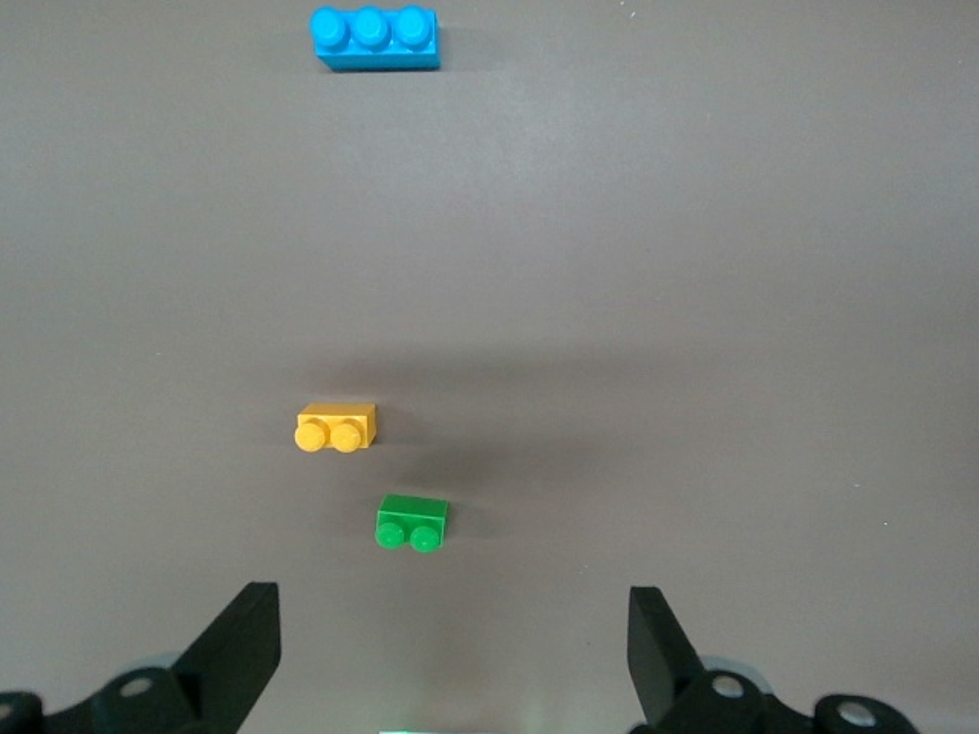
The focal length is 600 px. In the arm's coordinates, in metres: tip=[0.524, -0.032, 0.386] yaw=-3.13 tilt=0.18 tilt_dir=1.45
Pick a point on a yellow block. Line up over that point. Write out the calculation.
Yellow block: pixel (344, 427)
Going straight down, the gripper lands at: (492, 329)
Error right in the picture ≈ -0.128 m
Error up in the picture ≈ -0.074 m
Picture right, in the arm's axes = (cos(yaw), sin(yaw)) = (cos(-3.13), sin(-3.13)) = (-1.000, -0.012)
Picture up, in the arm's axes = (-sin(yaw), cos(yaw)) = (0.012, -1.000)
Move = error right × picture right + error up × picture up = -0.128 × (-1.000, -0.012) + (-0.074) × (0.012, -1.000) = (0.127, 0.076) m
Target = tip + move = (0.524, -0.032) + (0.127, 0.076) = (0.651, 0.044) m
Length of the move = √(0.127² + 0.076²) = 0.148 m
Lined up to begin with (within 0.02 m)? 0.148 ≥ 0.02, so no
